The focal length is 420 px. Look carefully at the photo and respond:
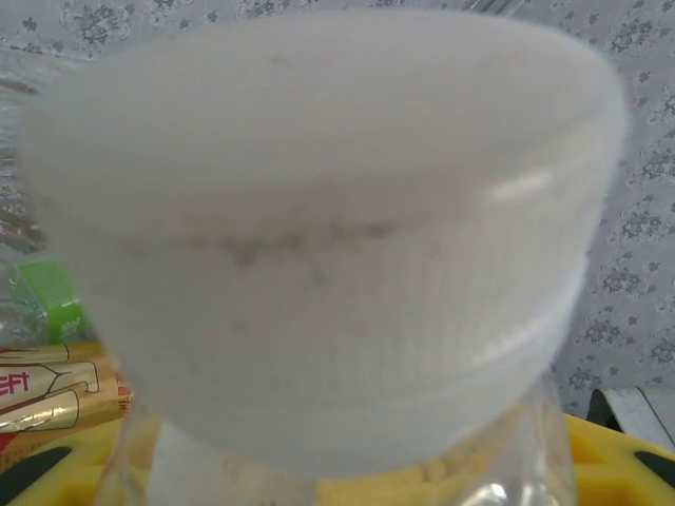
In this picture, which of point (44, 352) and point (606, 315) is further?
point (606, 315)

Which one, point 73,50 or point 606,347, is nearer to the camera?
point 73,50

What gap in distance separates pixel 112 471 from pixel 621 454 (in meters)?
0.074

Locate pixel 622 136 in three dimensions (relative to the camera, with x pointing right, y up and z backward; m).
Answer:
(0.400, 0.167, -0.584)

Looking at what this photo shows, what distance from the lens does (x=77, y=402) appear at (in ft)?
0.769

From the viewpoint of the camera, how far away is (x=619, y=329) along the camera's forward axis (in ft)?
2.019

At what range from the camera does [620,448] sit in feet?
0.205

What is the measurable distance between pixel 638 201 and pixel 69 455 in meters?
0.702

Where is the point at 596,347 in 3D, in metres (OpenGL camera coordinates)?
(0.396, -0.146, -0.640)

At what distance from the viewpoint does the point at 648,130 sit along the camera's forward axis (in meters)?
0.565

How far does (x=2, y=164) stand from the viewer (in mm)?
342

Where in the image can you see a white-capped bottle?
[316,211]

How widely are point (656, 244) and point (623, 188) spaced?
9.0 centimetres

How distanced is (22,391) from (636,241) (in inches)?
27.77

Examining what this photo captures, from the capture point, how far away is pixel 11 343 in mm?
250

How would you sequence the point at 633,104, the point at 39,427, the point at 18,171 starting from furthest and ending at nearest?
the point at 633,104, the point at 18,171, the point at 39,427

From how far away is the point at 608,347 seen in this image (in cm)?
62.9

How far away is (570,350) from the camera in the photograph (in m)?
0.668
